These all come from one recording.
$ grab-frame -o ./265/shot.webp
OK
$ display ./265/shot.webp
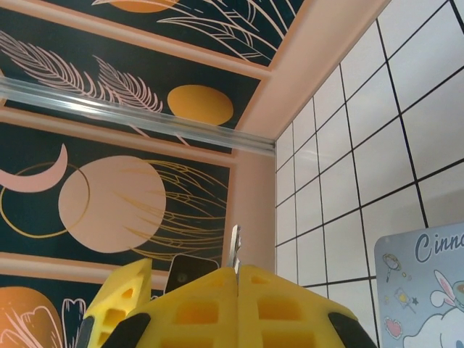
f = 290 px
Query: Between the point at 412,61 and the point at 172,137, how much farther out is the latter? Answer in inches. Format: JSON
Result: {"value_in": 17.8}
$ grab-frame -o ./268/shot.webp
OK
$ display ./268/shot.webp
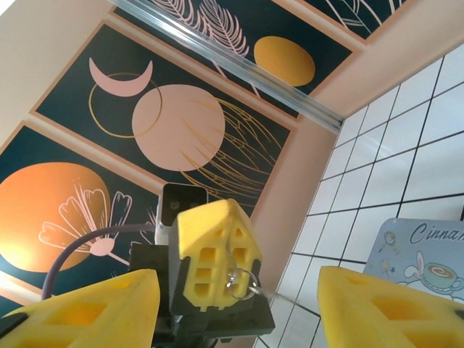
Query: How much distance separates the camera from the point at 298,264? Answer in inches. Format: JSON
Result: {"value_in": 24.8}
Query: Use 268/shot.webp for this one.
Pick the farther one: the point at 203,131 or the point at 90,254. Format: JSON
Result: {"value": "point at 203,131"}
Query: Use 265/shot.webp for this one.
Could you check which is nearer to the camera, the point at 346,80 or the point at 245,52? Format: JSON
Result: {"value": "point at 346,80"}
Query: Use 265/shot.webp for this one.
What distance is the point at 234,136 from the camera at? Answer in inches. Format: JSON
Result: {"value_in": 33.9}
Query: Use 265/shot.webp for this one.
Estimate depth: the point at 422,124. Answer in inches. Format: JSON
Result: {"value_in": 13.6}
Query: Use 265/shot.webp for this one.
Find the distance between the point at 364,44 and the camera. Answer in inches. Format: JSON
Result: {"value_in": 19.2}
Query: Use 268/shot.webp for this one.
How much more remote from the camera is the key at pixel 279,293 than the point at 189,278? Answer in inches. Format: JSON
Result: {"value_in": 18.9}
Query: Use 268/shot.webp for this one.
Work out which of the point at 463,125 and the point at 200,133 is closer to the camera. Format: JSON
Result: {"value": "point at 463,125"}
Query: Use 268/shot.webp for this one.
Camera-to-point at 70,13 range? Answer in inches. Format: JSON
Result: {"value_in": 30.5}
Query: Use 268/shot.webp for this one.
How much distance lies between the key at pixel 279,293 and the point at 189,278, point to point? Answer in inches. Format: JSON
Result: {"value_in": 21.2}
